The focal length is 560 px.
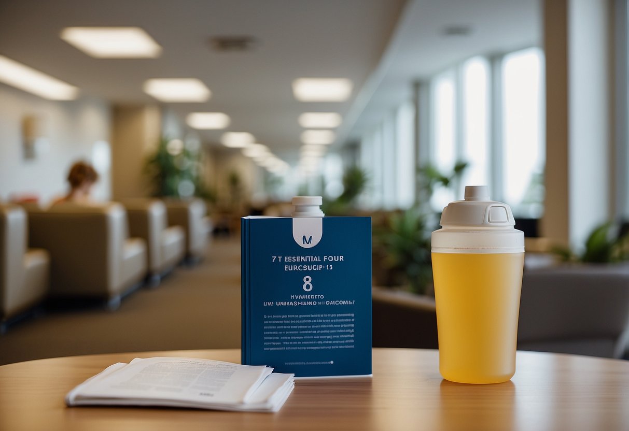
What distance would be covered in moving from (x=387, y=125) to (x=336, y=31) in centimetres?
978

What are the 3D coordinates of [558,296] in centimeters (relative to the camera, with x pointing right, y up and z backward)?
(72, -24, -167)

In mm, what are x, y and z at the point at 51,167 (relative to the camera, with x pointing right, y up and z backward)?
(-4478, 815, -9586)

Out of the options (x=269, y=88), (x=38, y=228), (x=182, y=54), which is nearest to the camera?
(x=38, y=228)

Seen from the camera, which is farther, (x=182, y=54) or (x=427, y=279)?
(x=182, y=54)

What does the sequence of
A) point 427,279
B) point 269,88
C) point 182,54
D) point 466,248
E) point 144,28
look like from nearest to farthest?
point 466,248 < point 427,279 < point 144,28 < point 182,54 < point 269,88

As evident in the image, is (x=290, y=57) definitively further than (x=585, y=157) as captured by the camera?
Yes

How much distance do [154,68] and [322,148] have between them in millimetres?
14093

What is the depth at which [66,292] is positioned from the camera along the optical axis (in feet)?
15.3

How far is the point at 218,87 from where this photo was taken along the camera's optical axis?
32.2ft

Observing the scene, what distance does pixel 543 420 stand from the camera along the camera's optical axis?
1.91ft

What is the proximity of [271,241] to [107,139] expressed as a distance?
11.8m

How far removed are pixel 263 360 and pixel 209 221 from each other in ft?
43.9

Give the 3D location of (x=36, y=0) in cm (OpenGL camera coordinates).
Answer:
(-272, 210, -551)

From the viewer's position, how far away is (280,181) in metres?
33.8

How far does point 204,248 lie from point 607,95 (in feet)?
21.1

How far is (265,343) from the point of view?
745 millimetres

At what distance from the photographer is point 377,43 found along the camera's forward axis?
23.2 ft

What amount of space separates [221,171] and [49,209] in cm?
1850

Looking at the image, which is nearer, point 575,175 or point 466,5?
point 575,175

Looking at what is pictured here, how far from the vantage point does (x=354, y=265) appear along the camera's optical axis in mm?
756

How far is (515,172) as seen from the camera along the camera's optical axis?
812cm

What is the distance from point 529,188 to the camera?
7.76 metres
